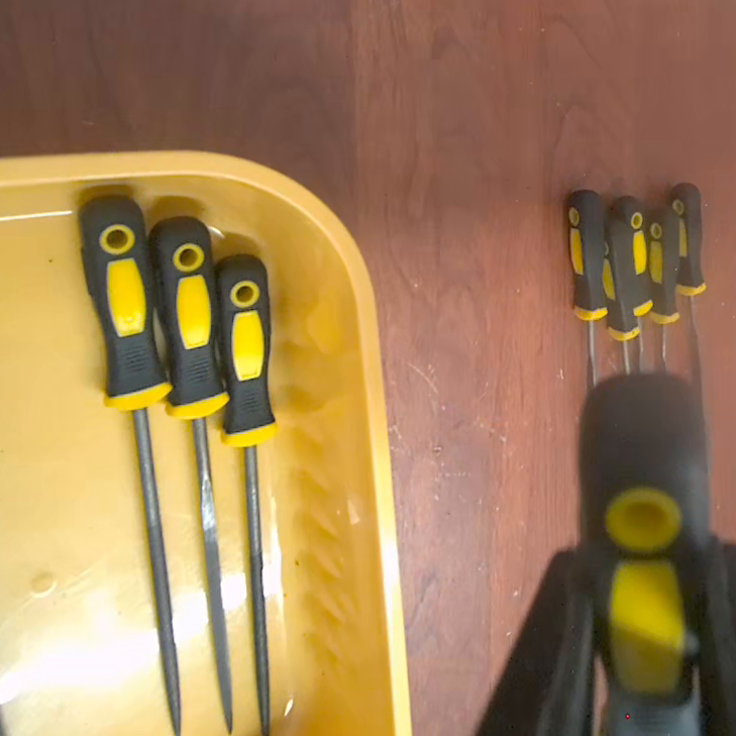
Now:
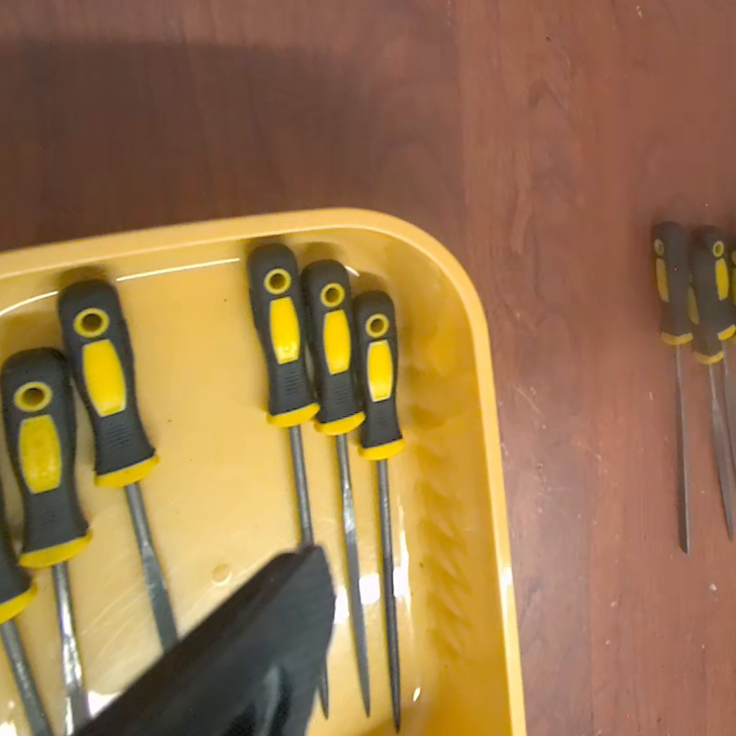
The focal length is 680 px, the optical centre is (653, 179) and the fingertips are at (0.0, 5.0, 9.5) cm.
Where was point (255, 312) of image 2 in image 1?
[89, 275]
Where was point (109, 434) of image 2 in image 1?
out of view
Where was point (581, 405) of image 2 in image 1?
[484, 383]
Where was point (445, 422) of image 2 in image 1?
[326, 404]
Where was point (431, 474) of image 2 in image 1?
[309, 461]
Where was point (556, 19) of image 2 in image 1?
out of view
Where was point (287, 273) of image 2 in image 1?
[130, 230]
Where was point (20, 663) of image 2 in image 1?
out of view
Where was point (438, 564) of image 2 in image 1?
[316, 561]
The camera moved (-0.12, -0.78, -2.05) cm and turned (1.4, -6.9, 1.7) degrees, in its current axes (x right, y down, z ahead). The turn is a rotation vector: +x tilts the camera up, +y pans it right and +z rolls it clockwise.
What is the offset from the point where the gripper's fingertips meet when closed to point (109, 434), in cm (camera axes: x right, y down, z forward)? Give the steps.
Match in image 1: out of view, so can't triangulate
Estimated depth ~ 21.3 cm
Right of the camera ~ -17.1 cm
Down from the camera ~ 7.5 cm
From the fingertips = (right, down, depth) - fingertips = (-17.1, 7.5, 21.3) - (0.0, 5.0, 9.5) = (-17.1, 2.5, 11.8) cm
If I closed now, would that point be between the fingertips? no
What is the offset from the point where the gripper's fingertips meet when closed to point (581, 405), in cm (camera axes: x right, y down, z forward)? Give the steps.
Match in image 1: (484, 383)
Lens distortion: small
Corrected for the turn = (484, 383) rotated by (-1.4, 6.9, -1.7) degrees = (574, 400)
Parallax in x = 574 - 581 = -7 px, too small to triangulate
Estimated depth ~ 34.1 cm
Right of the camera ~ -3.6 cm
Down from the camera ~ 10.6 cm
From the fingertips = (right, down, depth) - fingertips = (-3.6, 10.6, 34.1) - (0.0, 5.0, 9.5) = (-3.6, 5.6, 24.6) cm
If I closed now, would that point be between the fingertips? no
